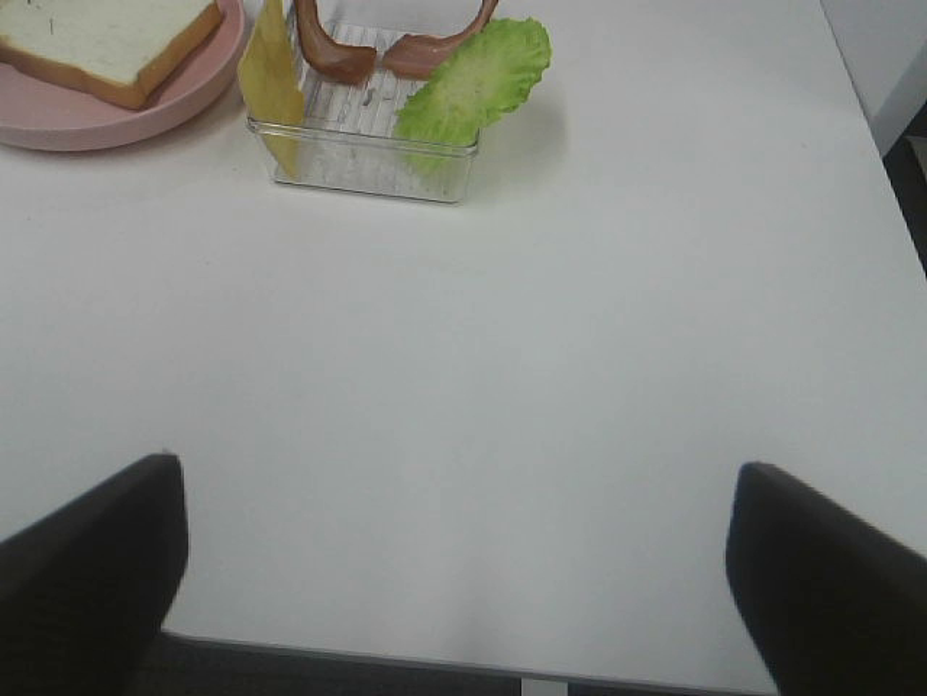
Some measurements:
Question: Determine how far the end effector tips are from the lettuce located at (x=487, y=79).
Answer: around 354 millimeters

